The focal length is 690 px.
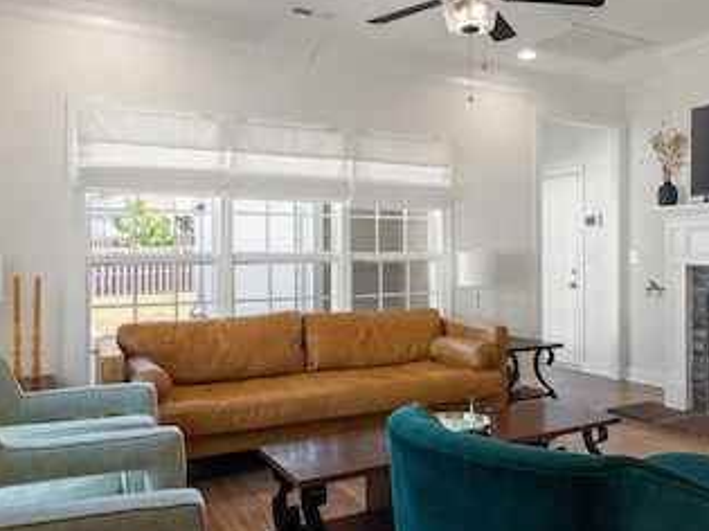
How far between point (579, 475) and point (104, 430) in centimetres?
203

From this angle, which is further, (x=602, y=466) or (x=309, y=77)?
(x=309, y=77)

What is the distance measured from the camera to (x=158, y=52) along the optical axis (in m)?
4.74

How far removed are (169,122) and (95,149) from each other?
46cm

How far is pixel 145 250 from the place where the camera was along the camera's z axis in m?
4.80

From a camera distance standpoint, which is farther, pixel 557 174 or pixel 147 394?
pixel 557 174

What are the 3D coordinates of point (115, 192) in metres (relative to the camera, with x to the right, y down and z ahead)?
(-1.41, -0.46, 4.63)

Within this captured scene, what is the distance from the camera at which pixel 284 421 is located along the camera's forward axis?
3.91m

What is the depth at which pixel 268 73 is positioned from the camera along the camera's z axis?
4999 mm

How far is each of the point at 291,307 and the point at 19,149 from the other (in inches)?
74.4

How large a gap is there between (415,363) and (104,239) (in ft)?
6.91

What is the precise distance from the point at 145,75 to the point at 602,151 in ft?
13.3

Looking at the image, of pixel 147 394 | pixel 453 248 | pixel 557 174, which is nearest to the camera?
pixel 147 394

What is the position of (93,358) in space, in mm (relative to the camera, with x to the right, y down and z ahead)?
(-1459, 535, 4438)

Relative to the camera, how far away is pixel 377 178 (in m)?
5.28

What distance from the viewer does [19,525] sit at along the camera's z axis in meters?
1.73

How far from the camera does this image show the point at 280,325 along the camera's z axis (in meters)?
4.63

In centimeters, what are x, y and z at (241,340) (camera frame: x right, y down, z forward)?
(-65, 46, 449)

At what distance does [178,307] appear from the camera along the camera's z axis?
16.1 ft

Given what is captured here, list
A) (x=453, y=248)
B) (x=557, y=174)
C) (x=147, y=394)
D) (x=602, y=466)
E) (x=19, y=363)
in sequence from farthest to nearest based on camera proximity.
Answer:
(x=557, y=174) > (x=453, y=248) > (x=19, y=363) > (x=147, y=394) > (x=602, y=466)

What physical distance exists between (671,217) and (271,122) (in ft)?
9.87

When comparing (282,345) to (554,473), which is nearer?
(554,473)

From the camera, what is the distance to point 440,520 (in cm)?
170
